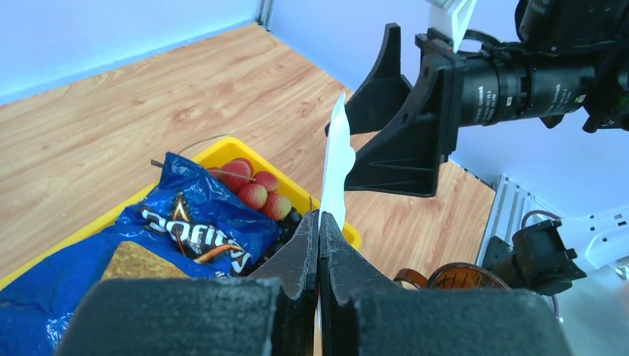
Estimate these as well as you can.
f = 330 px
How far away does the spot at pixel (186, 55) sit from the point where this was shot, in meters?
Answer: Approximately 0.661 m.
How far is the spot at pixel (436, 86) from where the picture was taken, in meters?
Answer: Depth: 0.203 m.
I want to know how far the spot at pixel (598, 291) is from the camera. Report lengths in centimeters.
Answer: Its depth is about 61.2 cm.
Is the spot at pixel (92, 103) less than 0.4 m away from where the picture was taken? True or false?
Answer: false
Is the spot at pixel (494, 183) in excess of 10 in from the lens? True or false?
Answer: true
